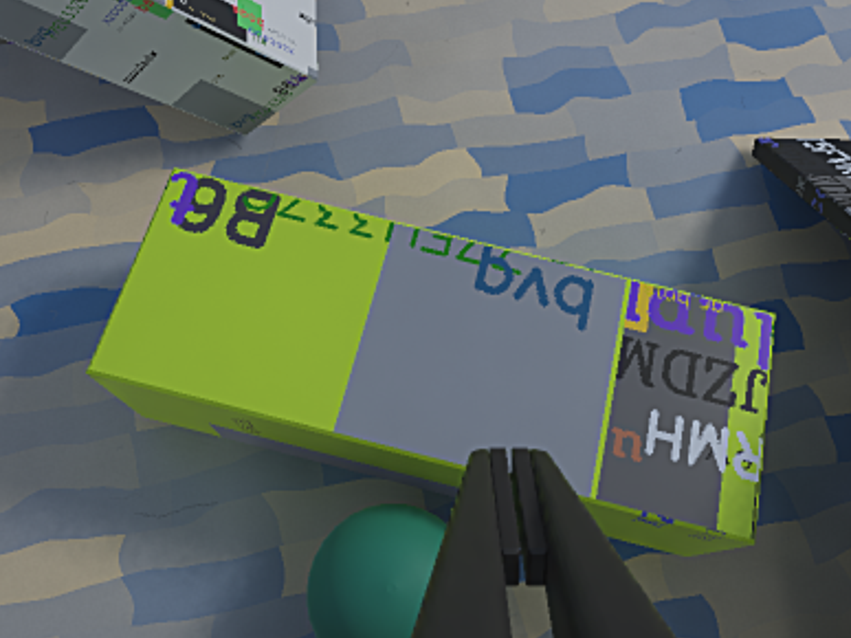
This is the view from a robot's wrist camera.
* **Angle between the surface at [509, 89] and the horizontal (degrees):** 0
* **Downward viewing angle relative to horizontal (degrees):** 70
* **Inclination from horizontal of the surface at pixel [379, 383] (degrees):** 0
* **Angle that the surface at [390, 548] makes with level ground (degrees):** 25
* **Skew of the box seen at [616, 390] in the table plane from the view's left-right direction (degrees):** 14
